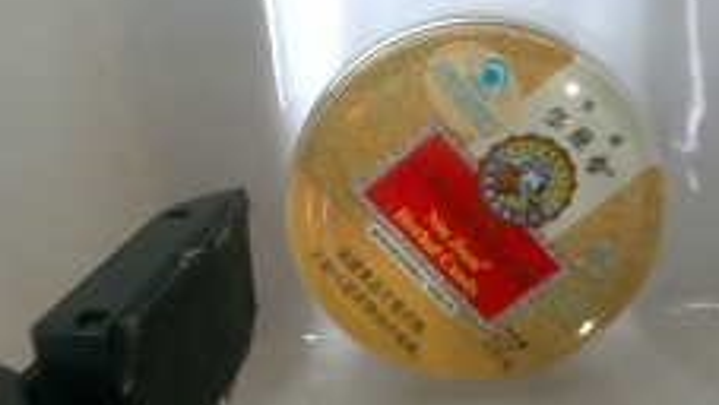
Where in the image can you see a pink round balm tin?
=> Not in frame
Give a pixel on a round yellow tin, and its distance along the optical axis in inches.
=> (476, 194), 4.7 in
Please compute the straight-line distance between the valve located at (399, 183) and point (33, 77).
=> Not in this picture
